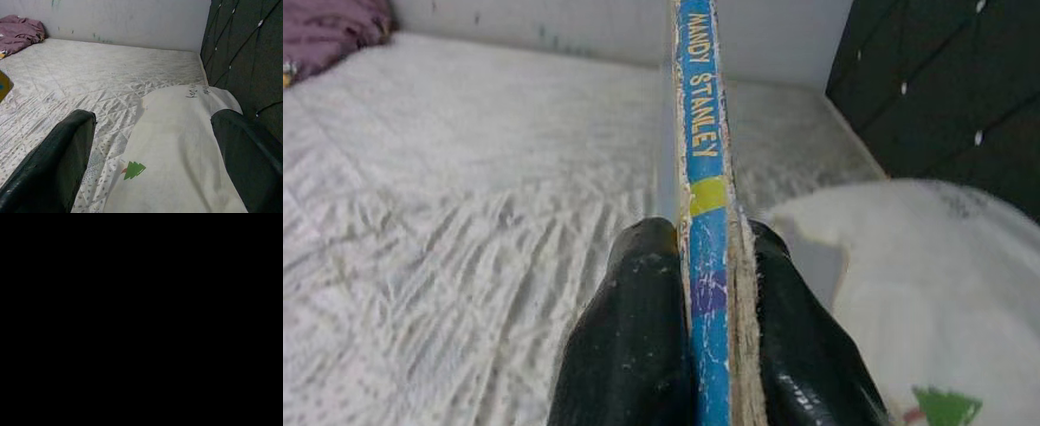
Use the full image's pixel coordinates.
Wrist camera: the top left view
Comparing the purple blanket located at (20, 31) and point (152, 63), the more distant object is the purple blanket located at (20, 31).
The scene depth at point (271, 10) is 44.1 centimeters.
The camera sees point (215, 70) at a depth of 83.7 centimeters.
Seen from the camera, point (214, 34) lies at a depth of 95.5 centimeters.
Between point (271, 10) and point (140, 154), the distance is 46.8 centimeters.
Along the camera's viewing axis, point (163, 72) is 103.5 centimeters out.
